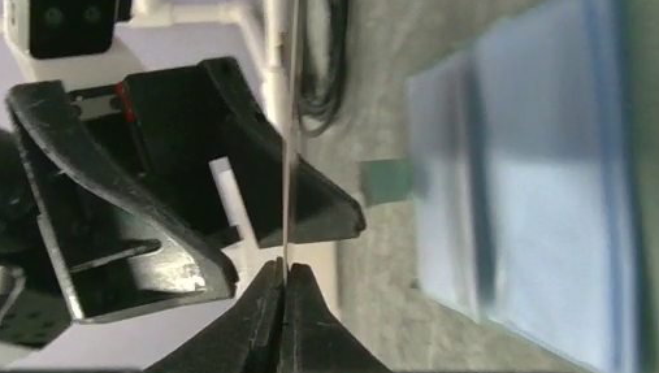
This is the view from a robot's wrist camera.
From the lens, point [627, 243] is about 12.6 cm away.
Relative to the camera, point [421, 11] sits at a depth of 24.8 cm.
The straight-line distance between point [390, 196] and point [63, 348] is 79.2 cm.
